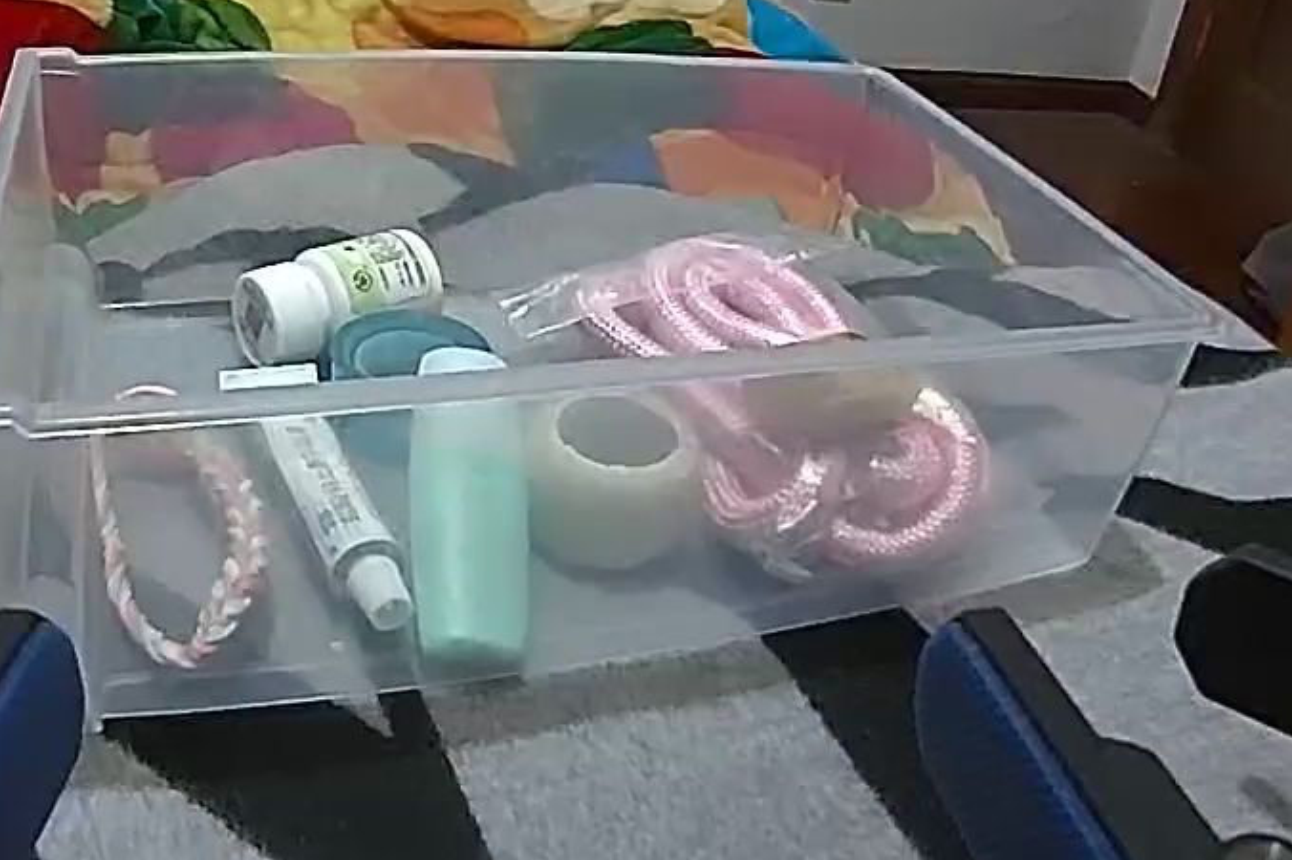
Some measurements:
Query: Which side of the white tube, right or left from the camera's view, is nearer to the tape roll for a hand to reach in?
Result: right
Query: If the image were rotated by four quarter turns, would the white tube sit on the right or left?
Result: left
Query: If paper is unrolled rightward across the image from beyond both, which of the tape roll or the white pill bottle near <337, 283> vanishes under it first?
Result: the white pill bottle
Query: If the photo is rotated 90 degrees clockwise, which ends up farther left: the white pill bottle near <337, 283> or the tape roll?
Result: the tape roll
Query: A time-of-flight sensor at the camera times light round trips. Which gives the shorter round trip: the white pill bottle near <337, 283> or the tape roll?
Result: the tape roll
